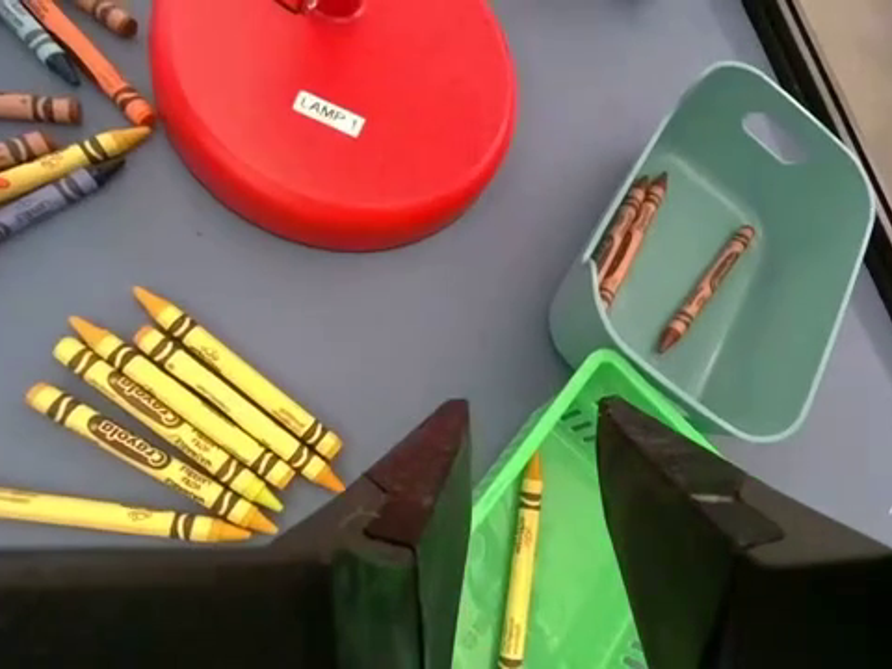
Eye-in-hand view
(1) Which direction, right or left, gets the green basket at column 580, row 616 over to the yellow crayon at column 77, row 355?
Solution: Left
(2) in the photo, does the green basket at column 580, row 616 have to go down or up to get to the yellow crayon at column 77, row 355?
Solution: Up
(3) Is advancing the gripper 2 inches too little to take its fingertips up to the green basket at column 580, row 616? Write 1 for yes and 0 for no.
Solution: 1
